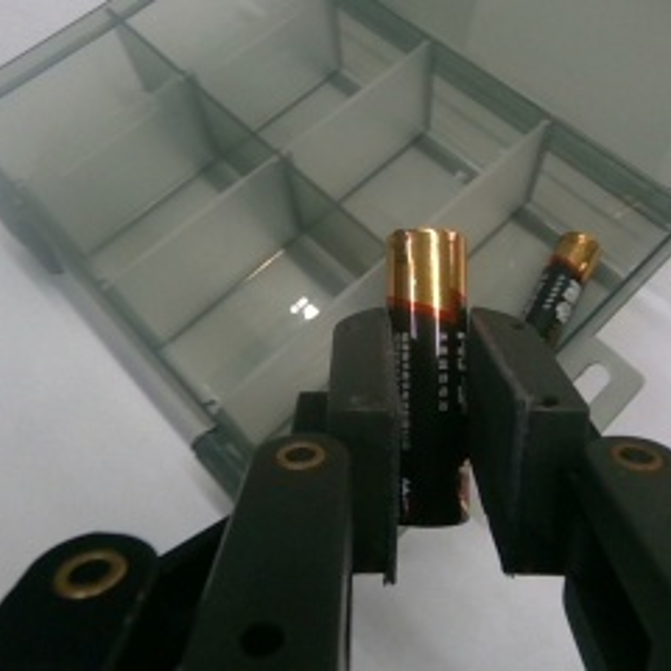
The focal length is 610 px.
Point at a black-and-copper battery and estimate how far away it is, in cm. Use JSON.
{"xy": [426, 250], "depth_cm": 9.2}
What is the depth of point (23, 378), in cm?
20.2
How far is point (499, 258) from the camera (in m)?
0.207
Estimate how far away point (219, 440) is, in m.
0.150
